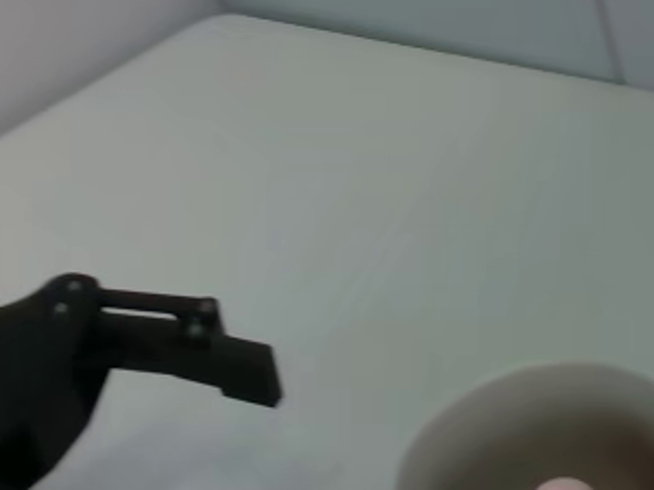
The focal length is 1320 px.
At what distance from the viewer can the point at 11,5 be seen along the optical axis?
2.860 feet

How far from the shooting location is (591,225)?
1.846ft

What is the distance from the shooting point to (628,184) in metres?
0.579

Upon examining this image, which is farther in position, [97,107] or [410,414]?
[97,107]

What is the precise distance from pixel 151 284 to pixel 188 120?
0.184 m

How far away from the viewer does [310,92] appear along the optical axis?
30.97 inches

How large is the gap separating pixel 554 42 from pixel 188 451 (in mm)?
299

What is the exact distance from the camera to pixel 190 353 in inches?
15.18

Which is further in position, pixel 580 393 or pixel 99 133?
pixel 99 133

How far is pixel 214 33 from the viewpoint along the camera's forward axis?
92.7 centimetres

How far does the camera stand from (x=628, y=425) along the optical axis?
340 mm

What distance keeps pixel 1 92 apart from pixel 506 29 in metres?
0.354

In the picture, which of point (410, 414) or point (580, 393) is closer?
point (580, 393)

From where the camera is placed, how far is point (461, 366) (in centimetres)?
51.0

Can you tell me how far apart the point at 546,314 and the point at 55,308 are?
206 mm

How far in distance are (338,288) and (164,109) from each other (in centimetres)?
28.8

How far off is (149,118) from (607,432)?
0.537 m

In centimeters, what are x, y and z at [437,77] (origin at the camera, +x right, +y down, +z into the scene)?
(6.2, -9.5, 74.5)

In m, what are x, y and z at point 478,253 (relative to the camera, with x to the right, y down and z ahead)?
(0.066, 0.004, 0.574)

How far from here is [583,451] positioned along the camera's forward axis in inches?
13.93

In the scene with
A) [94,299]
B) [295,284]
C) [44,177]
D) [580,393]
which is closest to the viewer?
[580,393]

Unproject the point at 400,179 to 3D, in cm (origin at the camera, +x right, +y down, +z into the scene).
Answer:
(3.6, -3.3, 65.7)

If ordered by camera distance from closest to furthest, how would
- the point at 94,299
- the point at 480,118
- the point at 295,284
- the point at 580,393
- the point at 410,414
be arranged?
the point at 580,393
the point at 94,299
the point at 410,414
the point at 295,284
the point at 480,118
